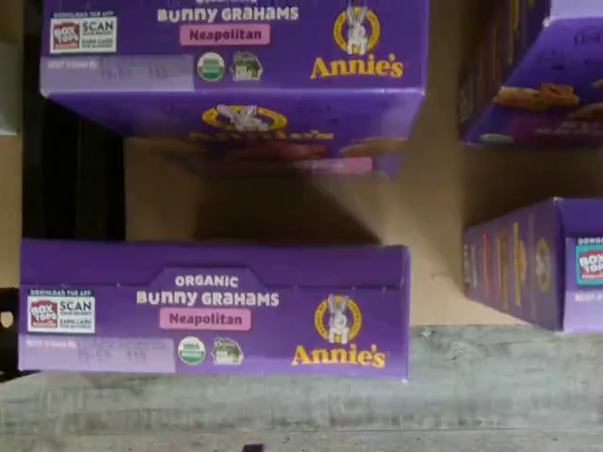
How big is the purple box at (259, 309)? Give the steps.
Actual size ~ 13.4 cm
Edge pixels: (19, 305), (408, 313)
Apparent size = sqrt((408 - 19)**2 + (313 - 305)**2) = 389 px
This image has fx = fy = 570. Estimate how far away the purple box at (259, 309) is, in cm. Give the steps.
Distance = focal length * actual size / apparent size = 570 * 13.4 / 389 = 19.6 cm
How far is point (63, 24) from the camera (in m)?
0.200
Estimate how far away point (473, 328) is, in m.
0.447
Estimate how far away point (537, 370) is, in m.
0.439
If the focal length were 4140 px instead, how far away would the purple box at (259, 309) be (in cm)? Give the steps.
Distance = focal length * actual size / apparent size = 4140 * 13.4 / 389 = 142.6 cm
